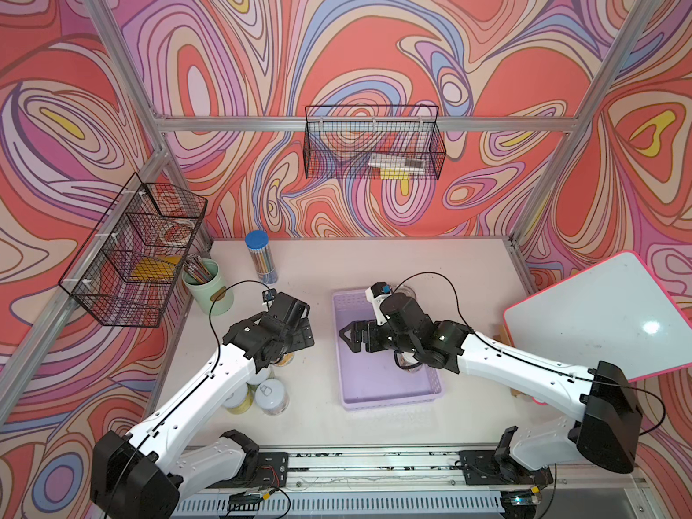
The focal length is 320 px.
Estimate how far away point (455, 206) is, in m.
1.162
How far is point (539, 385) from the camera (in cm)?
46.3
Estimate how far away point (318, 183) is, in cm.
108.9
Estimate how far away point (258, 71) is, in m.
0.828
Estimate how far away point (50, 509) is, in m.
0.608
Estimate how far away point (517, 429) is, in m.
0.670
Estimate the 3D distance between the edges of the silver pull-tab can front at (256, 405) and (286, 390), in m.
0.082
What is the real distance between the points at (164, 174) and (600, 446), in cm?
118.3
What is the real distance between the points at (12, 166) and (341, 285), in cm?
81.2
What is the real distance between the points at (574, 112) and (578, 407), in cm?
84.5
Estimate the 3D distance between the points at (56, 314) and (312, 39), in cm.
80.3
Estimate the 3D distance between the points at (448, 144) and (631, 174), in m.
0.454
